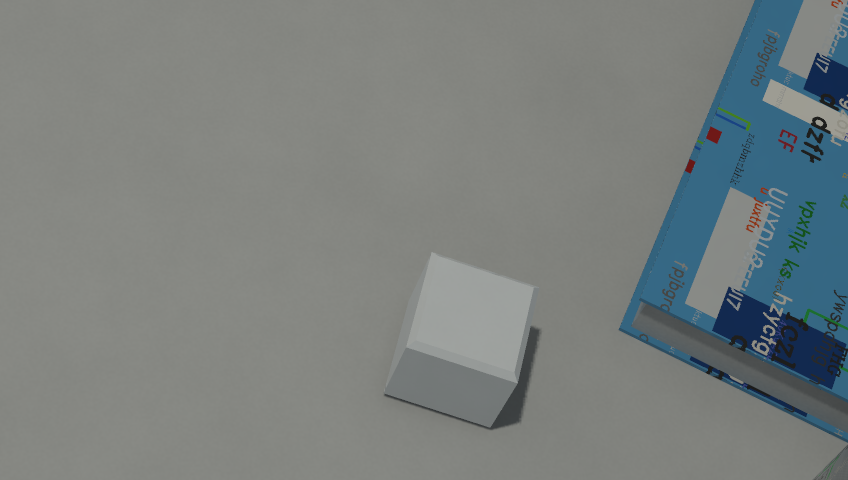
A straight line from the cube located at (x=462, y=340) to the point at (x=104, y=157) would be 8.6 cm long.
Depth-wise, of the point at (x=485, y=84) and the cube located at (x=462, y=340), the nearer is the cube located at (x=462, y=340).
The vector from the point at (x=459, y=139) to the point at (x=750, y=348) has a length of 7.8 cm.
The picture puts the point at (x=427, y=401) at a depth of 37.1 cm.
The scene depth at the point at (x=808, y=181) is 40.9 cm.
